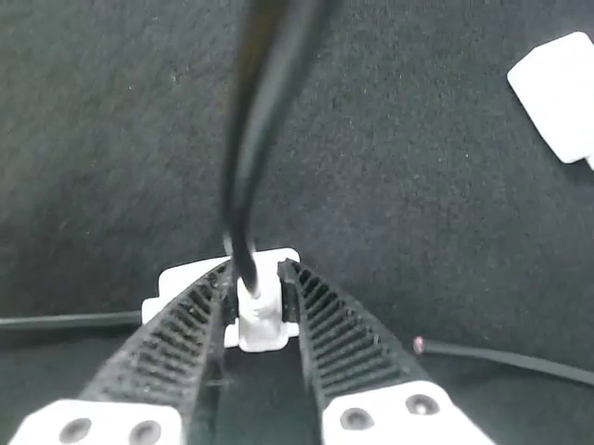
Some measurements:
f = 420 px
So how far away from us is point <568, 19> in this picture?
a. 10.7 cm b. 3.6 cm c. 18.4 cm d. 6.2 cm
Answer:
c
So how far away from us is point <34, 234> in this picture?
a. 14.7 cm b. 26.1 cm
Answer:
a
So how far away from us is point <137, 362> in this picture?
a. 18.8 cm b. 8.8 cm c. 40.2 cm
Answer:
b
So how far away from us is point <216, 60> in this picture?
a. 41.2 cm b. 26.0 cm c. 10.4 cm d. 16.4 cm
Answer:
d
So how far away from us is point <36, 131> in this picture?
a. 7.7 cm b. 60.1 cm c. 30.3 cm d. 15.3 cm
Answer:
d
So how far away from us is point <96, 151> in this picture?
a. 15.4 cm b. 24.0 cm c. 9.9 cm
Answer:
a
